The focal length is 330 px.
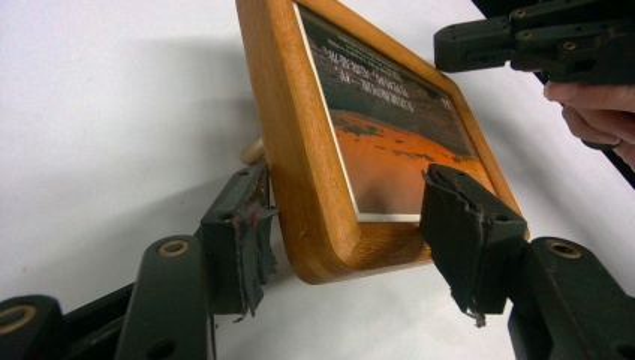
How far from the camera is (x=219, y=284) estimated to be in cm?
7.1

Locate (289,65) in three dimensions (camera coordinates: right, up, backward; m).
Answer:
(-0.008, 0.032, -0.091)

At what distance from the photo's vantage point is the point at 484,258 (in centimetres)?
7.1

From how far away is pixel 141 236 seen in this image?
0.117 m

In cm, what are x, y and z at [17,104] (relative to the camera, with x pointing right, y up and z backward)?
(-11.0, 2.8, -11.8)

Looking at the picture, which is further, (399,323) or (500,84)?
(500,84)

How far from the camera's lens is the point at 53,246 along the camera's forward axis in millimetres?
104

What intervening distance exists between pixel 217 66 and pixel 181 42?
0.069 feet

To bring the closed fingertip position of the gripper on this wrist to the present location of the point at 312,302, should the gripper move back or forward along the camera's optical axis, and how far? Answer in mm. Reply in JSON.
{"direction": "forward", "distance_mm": 22}

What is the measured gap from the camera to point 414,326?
0.499 ft

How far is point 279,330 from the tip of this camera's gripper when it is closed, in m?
0.057

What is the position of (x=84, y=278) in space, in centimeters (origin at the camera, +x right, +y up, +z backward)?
(-7.5, -3.2, -10.4)

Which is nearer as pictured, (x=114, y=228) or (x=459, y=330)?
(x=114, y=228)

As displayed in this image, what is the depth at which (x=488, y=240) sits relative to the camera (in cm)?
6.9

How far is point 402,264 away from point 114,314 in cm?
7.0

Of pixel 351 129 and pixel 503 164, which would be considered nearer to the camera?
pixel 351 129

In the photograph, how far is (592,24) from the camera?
6.43 inches

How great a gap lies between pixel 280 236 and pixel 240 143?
0.050 metres

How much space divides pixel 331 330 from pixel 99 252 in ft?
0.299

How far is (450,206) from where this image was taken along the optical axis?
83 mm

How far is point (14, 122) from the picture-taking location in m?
0.115

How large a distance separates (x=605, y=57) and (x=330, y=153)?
0.167 m

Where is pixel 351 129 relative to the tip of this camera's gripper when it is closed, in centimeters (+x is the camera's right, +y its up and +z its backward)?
(0.3, 2.6, -0.4)

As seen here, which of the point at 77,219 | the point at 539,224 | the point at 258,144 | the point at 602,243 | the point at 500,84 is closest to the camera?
the point at 77,219

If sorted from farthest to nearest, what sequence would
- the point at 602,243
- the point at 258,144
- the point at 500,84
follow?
the point at 500,84
the point at 602,243
the point at 258,144

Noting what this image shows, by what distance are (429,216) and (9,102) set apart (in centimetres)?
15.1

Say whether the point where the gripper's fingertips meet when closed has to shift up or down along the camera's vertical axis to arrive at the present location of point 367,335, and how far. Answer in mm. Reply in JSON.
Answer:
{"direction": "down", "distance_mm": 59}
